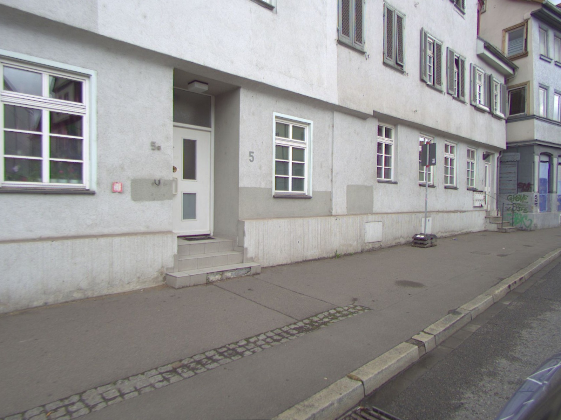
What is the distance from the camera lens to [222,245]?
6.47 m

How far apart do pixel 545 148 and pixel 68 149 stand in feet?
62.7

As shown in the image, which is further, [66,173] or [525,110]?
[525,110]

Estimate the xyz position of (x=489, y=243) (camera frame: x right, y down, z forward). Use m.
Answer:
(6.30, 0.97, 10.99)

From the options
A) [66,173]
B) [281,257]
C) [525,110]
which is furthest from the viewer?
[525,110]

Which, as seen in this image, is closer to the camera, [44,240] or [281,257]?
[44,240]

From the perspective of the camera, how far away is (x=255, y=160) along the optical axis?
6.86 meters

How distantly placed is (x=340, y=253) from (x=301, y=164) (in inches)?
89.0

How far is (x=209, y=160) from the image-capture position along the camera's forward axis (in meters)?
7.18

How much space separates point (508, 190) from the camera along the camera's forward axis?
1724cm

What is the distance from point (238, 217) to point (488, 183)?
14.1 meters

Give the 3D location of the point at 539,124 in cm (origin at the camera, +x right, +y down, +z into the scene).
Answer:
(1147, -365, 1620)

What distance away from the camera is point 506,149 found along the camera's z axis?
17167 mm

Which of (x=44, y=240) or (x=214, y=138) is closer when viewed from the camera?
(x=44, y=240)

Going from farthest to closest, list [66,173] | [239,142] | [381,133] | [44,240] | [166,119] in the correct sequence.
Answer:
[381,133]
[239,142]
[166,119]
[66,173]
[44,240]

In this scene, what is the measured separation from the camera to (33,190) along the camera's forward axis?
4.33 metres

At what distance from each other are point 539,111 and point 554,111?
1.78m

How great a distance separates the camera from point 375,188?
9718mm

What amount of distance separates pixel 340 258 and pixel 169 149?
443 centimetres

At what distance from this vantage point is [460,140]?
13.6 meters

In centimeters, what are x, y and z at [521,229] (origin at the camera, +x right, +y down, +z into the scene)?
(1034, 79, 1567)

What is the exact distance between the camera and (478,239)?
12.0m

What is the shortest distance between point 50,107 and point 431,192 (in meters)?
11.1
